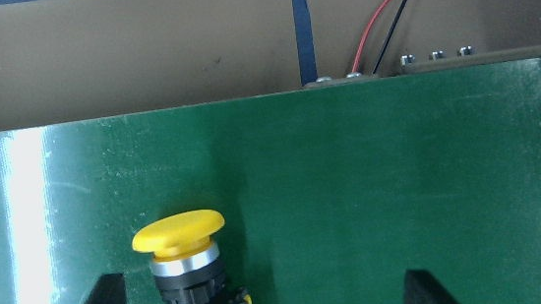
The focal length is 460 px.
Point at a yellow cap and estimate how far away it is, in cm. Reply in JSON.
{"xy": [174, 237], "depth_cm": 19.1}
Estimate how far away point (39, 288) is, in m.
0.210
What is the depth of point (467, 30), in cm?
28.3
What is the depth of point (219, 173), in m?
0.212
